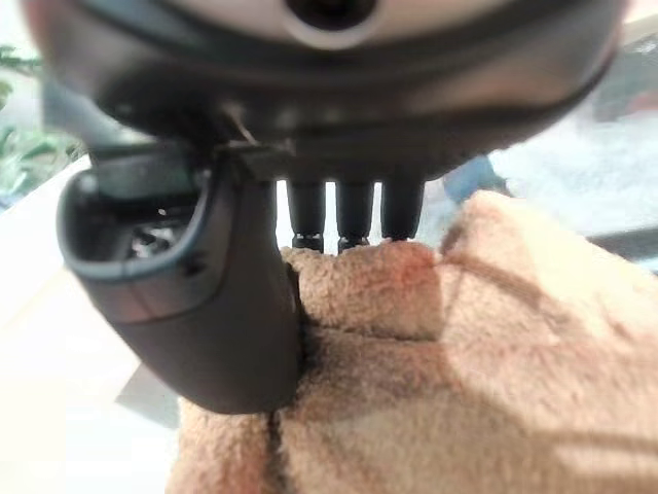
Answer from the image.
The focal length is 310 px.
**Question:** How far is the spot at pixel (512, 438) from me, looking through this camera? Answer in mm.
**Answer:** 63 millimeters

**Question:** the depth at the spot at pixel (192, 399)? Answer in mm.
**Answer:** 72 millimeters

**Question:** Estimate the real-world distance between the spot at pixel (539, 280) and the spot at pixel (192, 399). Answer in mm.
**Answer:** 87 millimeters

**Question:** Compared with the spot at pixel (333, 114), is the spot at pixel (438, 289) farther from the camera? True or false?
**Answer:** True

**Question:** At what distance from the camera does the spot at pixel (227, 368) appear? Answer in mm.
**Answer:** 64 millimeters

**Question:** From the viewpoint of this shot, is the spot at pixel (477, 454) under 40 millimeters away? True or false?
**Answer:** False

